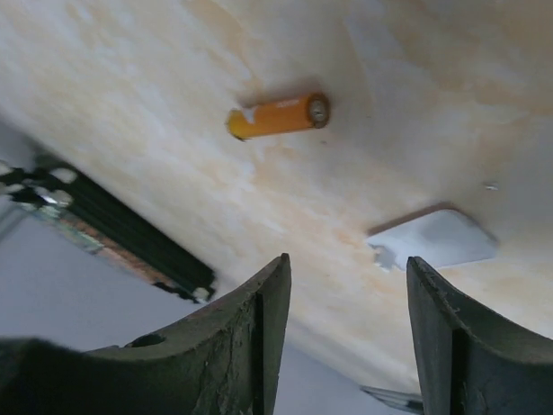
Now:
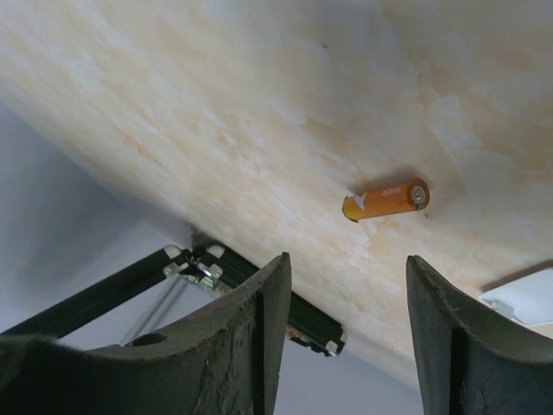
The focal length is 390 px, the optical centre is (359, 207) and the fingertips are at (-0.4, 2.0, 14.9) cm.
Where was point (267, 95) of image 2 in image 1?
out of view
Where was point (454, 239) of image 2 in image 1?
[349, 172]
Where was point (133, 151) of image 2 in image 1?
out of view
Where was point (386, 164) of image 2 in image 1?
[285, 69]
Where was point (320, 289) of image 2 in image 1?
[194, 229]
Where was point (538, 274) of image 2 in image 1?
[428, 217]
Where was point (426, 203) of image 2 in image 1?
[326, 123]
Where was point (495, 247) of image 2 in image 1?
[390, 184]
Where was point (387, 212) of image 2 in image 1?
[280, 129]
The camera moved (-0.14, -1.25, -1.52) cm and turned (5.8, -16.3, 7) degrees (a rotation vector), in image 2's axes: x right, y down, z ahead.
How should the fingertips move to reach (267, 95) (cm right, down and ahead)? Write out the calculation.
In image 1: out of view, so can't triangulate
Depth by eye ≈ 13.5 cm
Right of the camera = (x - centre x) · depth / focal length = (267 - 359) · 13.5 / 390 = -3.2 cm
Down from the camera = (y - centre y) · depth / focal length = (95 - 207) · 13.5 / 390 = -3.9 cm
Offset = (right, down, depth) - fingertips = (-3.2, -3.9, 13.5) - (-0.4, 2.0, 14.9) = (-2.8, -5.9, -1.4) cm
Between the fingers? no
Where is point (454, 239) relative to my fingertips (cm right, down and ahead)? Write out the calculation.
In image 1: (349, 172)
Lens distortion: small
Corrected for the turn = (349, 172) rotated by (-5.8, 16.3, -7) degrees = (460, 206)
Disparity in y = 206 - 239 = -33 px
Pixels from centre = 206 - 207 = -1 px
Depth = (focal length · move down - pixels from centre · move ahead) / disparity = (390 · (-1.25) - (-1) · (-1.52)) / (-33) = (-487.5 - 1.52) / (-33) = -489.02 / (-33) = 14.8 cm
Right of the camera = (x - centre x) · depth / focal length = (454 - 359) · 14.8 / 390 = 3.6 cm
Down from the camera = (y - centre y) · depth / focal length = (239 - 207) · 14.8 / 390 = 1.2 cm
Offset = (right, down, depth) - fingertips = (3.6, 1.2, 14.8) - (-0.4, 2.0, 14.9) = (4.0, -0.8, -0.1) cm
Between the fingers? maybe
